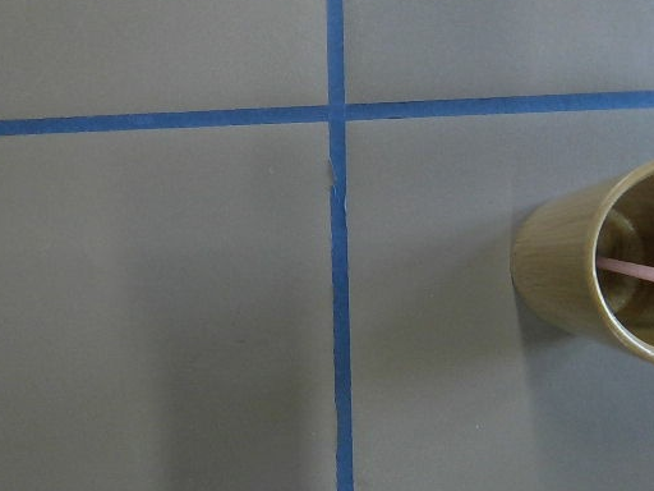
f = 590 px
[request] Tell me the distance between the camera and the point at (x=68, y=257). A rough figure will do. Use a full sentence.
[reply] The camera sees the point at (x=68, y=257) at a depth of 374 millimeters.
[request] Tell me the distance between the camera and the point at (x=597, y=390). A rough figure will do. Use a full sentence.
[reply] The camera sees the point at (x=597, y=390) at a depth of 347 millimeters.
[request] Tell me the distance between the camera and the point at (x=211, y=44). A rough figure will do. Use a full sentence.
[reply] The camera sees the point at (x=211, y=44) at a depth of 369 millimeters.
